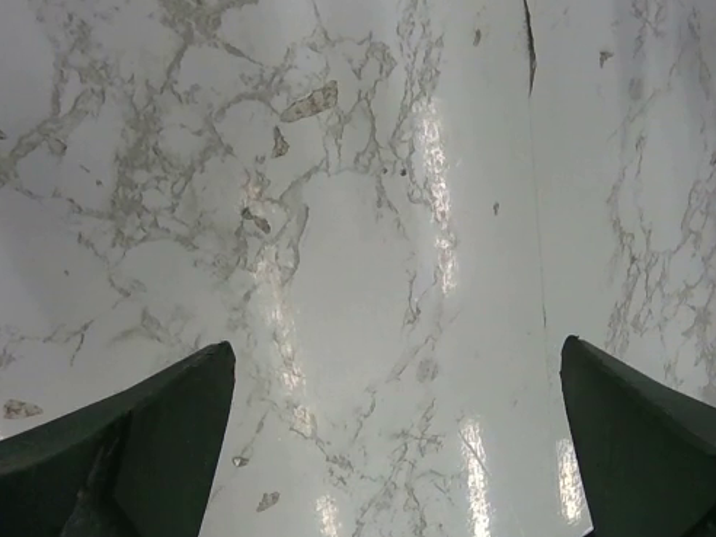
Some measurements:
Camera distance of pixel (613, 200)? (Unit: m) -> Approximately 0.32 m.
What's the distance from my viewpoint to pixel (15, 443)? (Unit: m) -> Maybe 0.09 m.
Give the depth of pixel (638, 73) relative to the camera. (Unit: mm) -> Roughly 306 mm.
